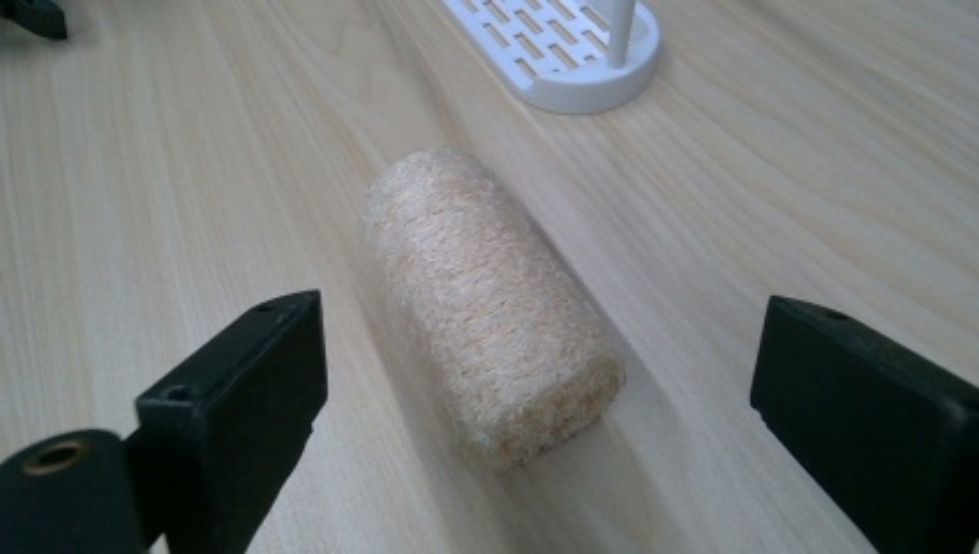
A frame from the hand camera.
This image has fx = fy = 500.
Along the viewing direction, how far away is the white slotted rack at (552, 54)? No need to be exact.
23 cm

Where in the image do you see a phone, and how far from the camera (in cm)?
not in view

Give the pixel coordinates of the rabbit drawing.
no rabbit drawing visible

